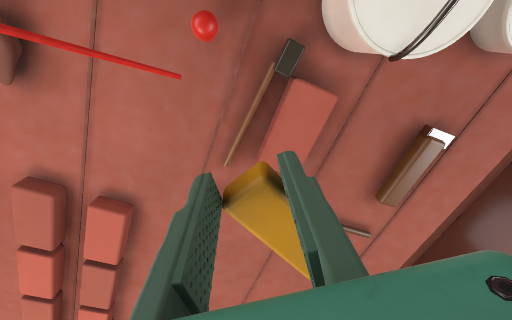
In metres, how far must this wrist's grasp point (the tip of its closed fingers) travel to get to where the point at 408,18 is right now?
0.361

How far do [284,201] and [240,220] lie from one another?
1.14 inches

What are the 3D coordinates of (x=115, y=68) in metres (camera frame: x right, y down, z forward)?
(-0.311, -0.203, 0.505)

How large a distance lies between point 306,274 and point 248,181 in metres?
0.089

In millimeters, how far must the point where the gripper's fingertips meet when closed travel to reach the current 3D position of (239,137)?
423

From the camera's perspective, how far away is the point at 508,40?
0.422m

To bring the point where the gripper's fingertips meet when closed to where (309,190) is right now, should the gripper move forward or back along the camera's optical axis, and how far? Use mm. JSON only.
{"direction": "back", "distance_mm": 56}

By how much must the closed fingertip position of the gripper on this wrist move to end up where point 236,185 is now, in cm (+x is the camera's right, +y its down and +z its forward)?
(-0.7, 1.0, -0.9)

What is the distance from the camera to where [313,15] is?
0.472 meters

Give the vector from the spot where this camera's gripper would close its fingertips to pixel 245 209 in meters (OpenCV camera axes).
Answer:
(-0.001, 0.023, -0.014)

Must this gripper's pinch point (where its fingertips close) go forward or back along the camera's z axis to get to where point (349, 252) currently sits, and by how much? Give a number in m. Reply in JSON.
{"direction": "back", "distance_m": 0.084}

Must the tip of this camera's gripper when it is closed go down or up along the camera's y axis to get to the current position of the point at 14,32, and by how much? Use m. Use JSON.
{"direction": "up", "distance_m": 0.148}

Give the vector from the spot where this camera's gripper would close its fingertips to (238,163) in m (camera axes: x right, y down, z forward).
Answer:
(-0.042, 0.004, 0.471)

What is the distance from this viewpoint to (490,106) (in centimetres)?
56.9

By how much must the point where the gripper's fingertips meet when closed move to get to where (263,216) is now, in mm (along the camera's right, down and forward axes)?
(10, 28, -10)

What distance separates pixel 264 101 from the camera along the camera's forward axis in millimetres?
546

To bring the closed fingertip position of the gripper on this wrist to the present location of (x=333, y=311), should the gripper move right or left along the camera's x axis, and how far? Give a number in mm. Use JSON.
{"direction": "right", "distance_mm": 18}

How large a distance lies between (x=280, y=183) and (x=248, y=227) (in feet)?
0.112

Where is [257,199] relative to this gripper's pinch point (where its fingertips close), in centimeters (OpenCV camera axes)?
(0.6, 1.7, -1.7)

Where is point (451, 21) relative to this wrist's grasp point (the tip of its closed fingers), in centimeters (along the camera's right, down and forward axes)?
(29.1, -20.8, 18.7)
